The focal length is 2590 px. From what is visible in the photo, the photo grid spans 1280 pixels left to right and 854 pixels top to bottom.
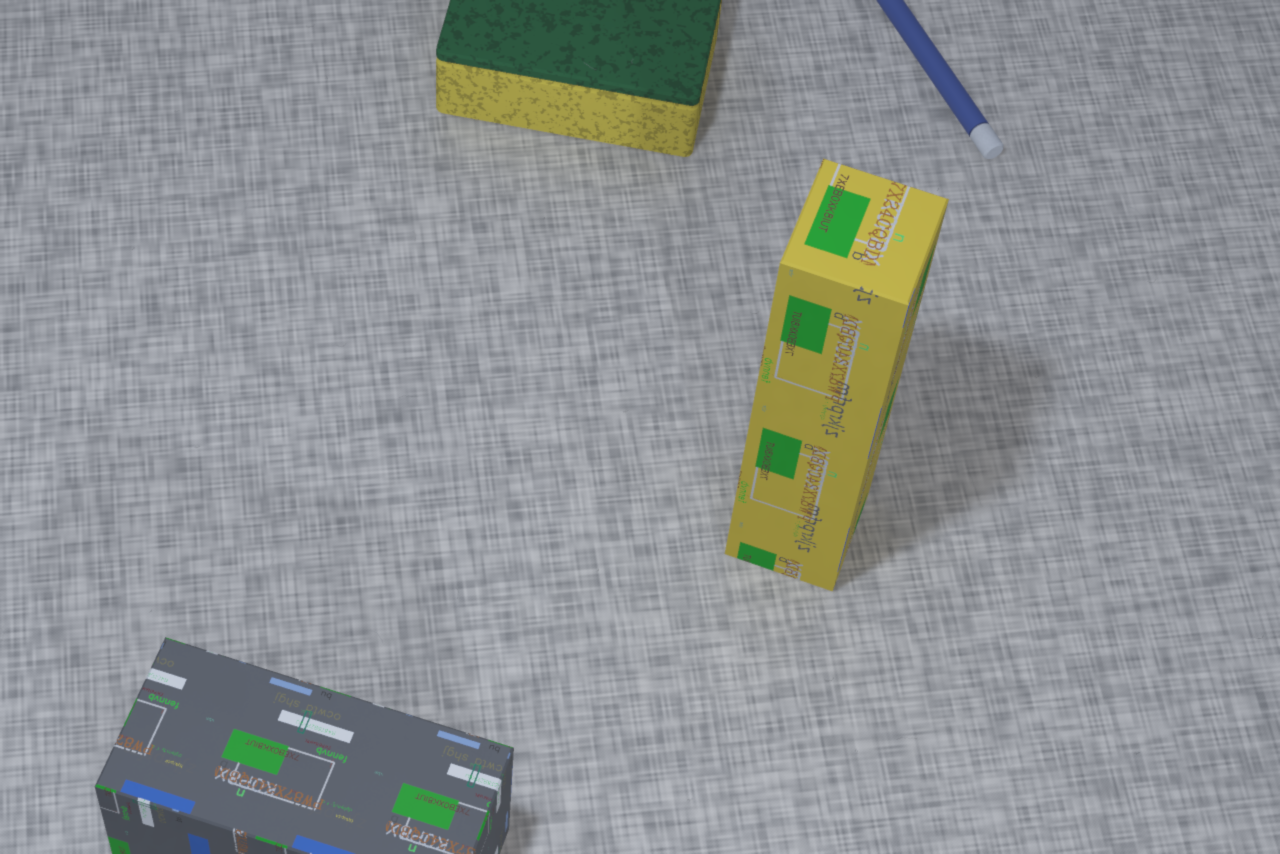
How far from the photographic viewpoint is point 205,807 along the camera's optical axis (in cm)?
85.6

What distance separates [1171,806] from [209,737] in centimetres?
35.4

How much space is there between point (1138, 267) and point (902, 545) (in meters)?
0.176

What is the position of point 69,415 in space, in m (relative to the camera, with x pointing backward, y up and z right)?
(-1.016, 0.005, -0.224)

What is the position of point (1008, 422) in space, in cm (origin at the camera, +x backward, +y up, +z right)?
(-104.4, 0.2, 14.8)

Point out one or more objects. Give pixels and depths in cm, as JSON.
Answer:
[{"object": "box", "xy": [831, 369], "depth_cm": 87.8}]

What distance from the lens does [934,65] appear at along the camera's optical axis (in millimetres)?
1131

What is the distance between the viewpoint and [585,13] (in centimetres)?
109.2

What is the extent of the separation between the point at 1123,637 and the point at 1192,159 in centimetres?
24.2

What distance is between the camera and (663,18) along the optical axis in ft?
3.587

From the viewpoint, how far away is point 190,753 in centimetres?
86.6

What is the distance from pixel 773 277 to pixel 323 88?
0.696ft

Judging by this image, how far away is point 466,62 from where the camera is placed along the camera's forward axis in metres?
1.077

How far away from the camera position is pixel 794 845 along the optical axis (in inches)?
36.94

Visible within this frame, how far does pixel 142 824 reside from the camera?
2.865 ft

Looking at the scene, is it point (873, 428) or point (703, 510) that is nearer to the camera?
point (873, 428)

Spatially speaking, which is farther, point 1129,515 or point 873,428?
point 1129,515

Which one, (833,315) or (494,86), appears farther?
(494,86)
